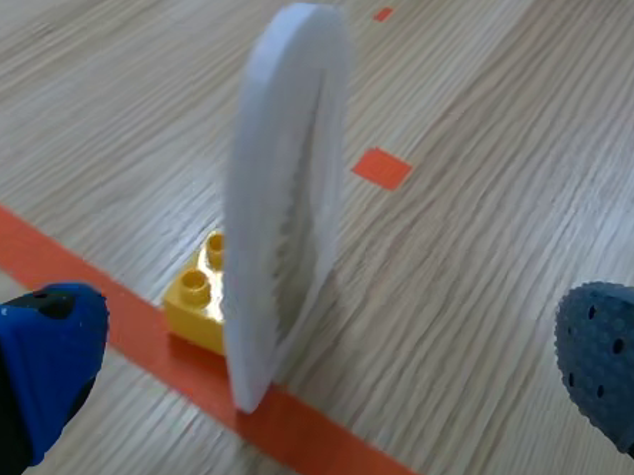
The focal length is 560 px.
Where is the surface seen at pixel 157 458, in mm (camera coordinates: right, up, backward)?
(-45, -63, -152)

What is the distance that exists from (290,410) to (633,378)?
9.9cm

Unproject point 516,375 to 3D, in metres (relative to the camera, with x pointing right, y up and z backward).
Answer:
(0.064, -0.045, -0.180)

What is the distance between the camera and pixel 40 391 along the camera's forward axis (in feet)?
0.290

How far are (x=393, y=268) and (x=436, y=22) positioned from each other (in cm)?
17.2

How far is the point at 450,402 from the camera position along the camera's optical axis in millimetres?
172

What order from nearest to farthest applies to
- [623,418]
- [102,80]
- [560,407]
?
1. [623,418]
2. [560,407]
3. [102,80]

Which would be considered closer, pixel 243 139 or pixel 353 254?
pixel 243 139

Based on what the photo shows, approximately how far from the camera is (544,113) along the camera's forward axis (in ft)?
0.888

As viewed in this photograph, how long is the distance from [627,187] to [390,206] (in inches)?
4.10

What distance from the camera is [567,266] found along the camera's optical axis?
0.212 metres

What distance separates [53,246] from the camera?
0.195 metres

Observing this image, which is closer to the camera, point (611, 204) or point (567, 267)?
point (567, 267)

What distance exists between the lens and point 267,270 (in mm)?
126

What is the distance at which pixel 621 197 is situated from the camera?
23.9 cm

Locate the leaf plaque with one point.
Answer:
(284,174)

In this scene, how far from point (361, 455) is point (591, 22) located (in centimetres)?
28.6

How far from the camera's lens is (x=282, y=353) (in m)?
0.168

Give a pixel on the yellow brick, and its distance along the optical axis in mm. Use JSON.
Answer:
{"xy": [196, 305], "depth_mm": 165}
